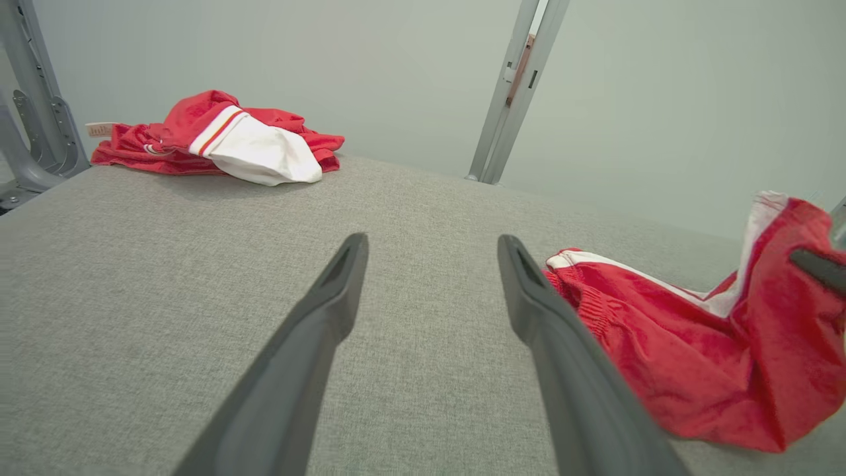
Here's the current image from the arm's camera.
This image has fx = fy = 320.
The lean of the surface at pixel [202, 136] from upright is 62°.
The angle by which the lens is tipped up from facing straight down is 50°.
